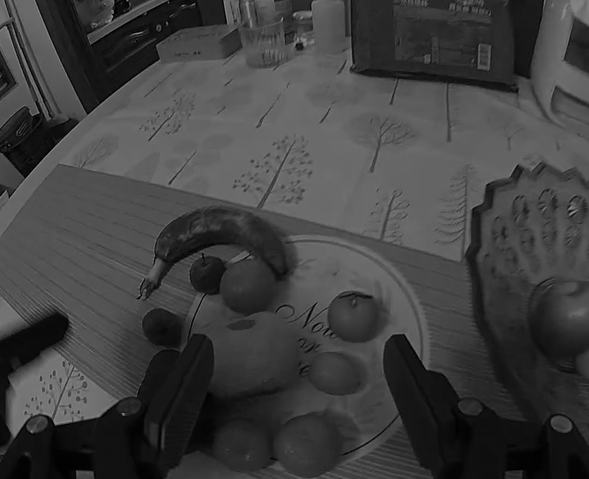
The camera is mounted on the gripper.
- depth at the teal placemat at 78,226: 36.6 cm.
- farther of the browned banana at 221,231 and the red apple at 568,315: The browned banana.
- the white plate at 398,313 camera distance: 26.3 cm.
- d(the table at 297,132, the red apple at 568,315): 36.4 cm.
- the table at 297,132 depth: 41.9 cm.
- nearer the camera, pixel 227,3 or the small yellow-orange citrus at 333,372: The small yellow-orange citrus at 333,372.
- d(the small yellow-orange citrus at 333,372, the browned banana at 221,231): 16.2 cm.
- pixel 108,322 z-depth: 28.3 cm.
